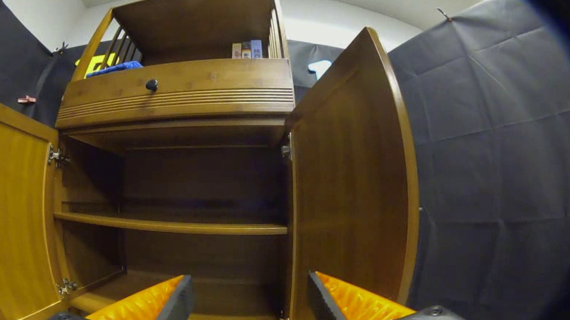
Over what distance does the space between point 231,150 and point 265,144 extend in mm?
153

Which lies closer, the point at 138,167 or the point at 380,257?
the point at 380,257

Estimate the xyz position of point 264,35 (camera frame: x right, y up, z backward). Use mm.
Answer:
(-61, 557, -806)

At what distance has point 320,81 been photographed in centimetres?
28.2

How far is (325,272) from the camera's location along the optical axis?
25.4 centimetres

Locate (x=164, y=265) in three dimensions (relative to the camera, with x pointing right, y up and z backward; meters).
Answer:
(-0.378, -0.391, -0.618)

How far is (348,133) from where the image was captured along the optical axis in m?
0.23

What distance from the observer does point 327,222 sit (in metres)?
0.27

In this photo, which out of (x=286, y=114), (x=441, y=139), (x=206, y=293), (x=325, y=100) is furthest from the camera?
(x=441, y=139)

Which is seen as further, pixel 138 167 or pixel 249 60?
pixel 138 167

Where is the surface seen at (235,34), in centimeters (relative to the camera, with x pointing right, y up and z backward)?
(-17.1, 56.0, -78.6)

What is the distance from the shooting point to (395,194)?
15.7 centimetres

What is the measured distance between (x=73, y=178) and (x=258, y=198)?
1.797 ft

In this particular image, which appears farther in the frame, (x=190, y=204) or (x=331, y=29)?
(x=331, y=29)

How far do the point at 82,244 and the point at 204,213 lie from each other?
1.267ft

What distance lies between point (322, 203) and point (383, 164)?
13.1 cm

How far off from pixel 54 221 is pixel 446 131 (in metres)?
1.32

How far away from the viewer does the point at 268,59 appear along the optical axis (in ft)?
1.52

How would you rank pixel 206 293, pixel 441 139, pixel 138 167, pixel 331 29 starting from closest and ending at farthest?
pixel 206 293 → pixel 138 167 → pixel 441 139 → pixel 331 29

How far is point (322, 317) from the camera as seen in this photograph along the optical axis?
3.86 inches

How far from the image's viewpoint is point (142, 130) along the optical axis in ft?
1.38

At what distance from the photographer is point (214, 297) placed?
1.721ft

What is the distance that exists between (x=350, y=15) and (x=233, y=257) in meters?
2.33
